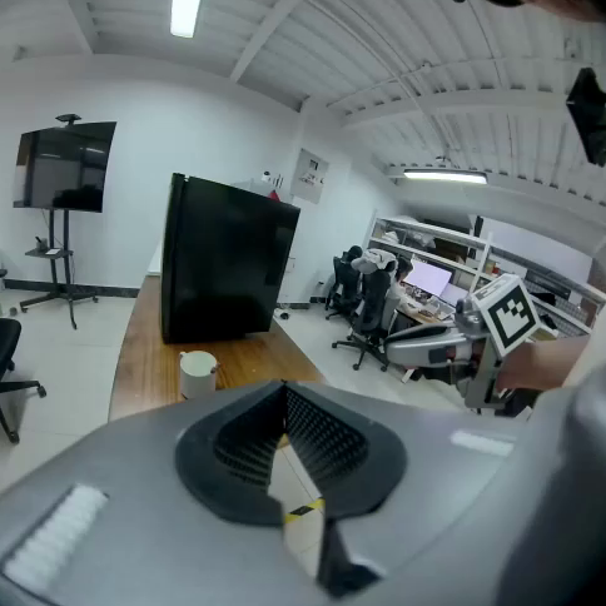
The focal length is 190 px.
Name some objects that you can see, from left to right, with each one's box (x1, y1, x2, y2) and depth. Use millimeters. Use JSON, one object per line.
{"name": "black tv screen", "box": [162, 174, 299, 343], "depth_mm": 506}
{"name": "white mug", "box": [179, 351, 219, 399], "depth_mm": 374}
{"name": "black office chair", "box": [326, 257, 361, 321], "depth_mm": 2672}
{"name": "black office chair", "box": [332, 263, 394, 372], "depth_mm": 1776}
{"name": "computer monitor", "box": [403, 259, 452, 297], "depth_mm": 2062}

